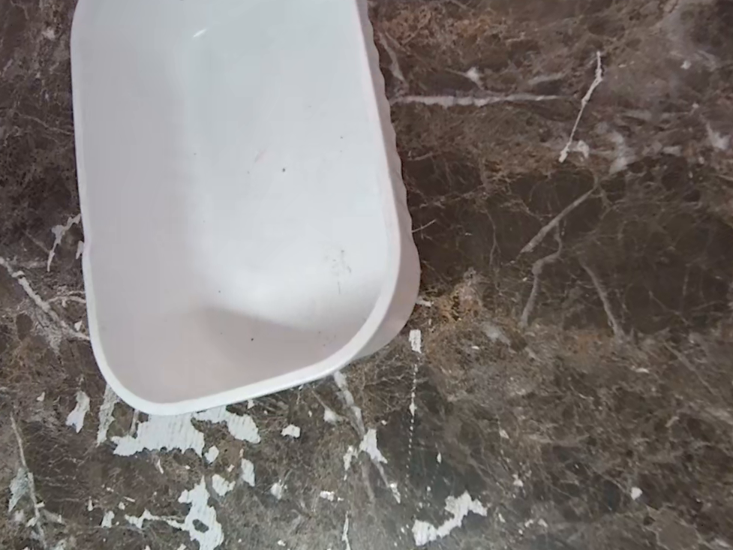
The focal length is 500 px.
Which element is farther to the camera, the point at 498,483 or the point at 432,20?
the point at 432,20

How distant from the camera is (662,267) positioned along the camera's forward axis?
0.720ft

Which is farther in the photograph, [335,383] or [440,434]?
[335,383]

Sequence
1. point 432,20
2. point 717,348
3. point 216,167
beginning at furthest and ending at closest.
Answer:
point 216,167
point 432,20
point 717,348

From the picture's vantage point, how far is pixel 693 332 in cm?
21.1

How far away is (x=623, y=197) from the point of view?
231 millimetres

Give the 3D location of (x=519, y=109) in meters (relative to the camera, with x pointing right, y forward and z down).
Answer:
(0.081, 0.258, -0.081)

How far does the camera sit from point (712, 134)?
0.717ft

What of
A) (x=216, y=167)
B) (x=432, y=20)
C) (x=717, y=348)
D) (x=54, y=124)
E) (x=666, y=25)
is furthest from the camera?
(x=54, y=124)

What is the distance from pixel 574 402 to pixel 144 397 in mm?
199

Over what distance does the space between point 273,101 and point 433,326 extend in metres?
0.16

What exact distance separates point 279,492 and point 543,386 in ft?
0.51

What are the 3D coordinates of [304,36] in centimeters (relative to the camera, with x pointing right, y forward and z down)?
(-3.5, 31.5, -13.5)

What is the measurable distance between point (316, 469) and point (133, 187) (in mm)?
186

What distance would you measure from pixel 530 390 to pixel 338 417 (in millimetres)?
103

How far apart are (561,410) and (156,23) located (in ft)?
1.07

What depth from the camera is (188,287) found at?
0.32 metres

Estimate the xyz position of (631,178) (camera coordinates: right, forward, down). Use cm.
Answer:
(12.8, 23.1, -4.3)

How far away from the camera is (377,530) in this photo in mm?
258

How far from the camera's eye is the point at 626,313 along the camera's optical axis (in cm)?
22.3

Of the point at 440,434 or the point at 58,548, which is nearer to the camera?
the point at 440,434

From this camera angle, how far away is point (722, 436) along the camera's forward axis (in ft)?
0.66

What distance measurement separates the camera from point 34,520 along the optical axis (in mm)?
354
